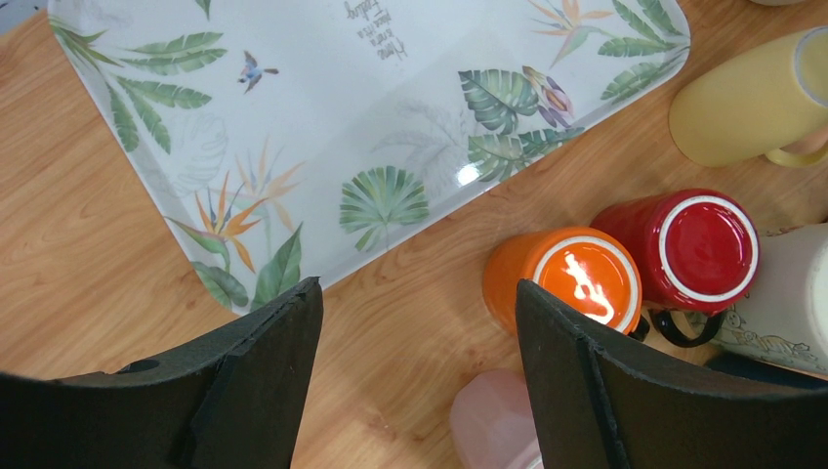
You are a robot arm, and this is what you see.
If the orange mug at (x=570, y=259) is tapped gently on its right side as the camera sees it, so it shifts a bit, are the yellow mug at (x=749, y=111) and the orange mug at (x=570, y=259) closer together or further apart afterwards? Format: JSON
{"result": "further apart"}
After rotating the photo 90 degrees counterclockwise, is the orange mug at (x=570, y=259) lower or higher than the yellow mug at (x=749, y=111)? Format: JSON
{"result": "lower"}
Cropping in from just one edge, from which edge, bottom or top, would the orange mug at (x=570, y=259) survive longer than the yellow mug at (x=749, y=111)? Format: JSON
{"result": "top"}
